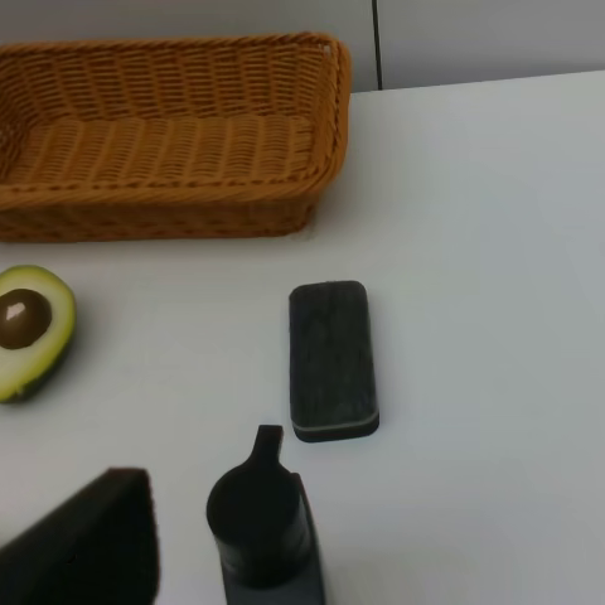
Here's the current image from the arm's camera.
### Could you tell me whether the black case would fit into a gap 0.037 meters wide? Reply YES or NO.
NO

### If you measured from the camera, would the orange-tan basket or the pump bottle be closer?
The pump bottle

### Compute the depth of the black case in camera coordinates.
0.447 meters

